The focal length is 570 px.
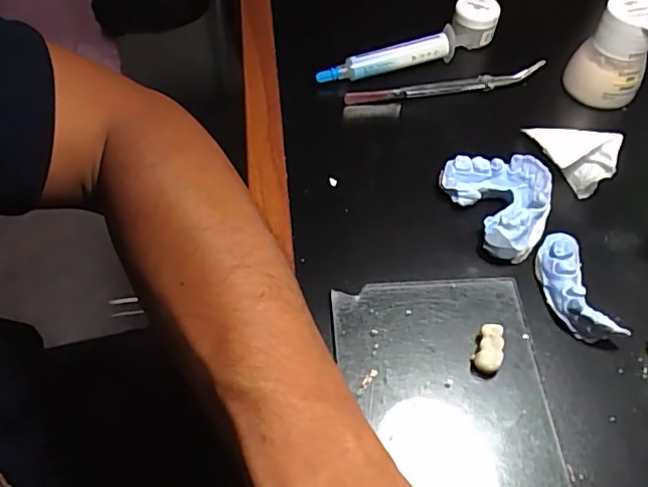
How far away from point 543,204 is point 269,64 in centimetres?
21.8

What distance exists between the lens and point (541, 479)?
25.8cm

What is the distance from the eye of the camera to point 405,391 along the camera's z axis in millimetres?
278

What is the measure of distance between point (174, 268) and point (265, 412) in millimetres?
82

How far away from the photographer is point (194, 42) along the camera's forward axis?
1325mm

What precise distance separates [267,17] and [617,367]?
13.76 inches

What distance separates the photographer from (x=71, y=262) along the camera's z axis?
1.25 m

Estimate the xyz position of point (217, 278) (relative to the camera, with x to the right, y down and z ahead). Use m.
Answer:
(-0.046, 0.015, 0.248)

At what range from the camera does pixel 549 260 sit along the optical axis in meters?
0.31

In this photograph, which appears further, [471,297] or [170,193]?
[471,297]

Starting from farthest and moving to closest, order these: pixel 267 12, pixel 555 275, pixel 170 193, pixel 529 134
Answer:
pixel 267 12 > pixel 529 134 > pixel 555 275 > pixel 170 193

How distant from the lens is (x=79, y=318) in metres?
1.26

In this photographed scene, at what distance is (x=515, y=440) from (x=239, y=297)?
145mm

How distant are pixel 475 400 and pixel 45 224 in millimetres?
1173

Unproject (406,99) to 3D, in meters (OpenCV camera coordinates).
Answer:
(0.057, -0.101, 0.398)

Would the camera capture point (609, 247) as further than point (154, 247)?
Yes

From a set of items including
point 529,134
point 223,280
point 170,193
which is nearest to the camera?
point 223,280

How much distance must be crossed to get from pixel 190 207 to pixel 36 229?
3.654 ft

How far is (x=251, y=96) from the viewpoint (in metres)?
0.40

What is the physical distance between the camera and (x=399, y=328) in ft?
0.97

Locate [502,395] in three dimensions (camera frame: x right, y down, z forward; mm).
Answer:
(87, 74, 278)

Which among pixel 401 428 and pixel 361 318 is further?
pixel 361 318

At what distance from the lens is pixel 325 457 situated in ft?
0.67
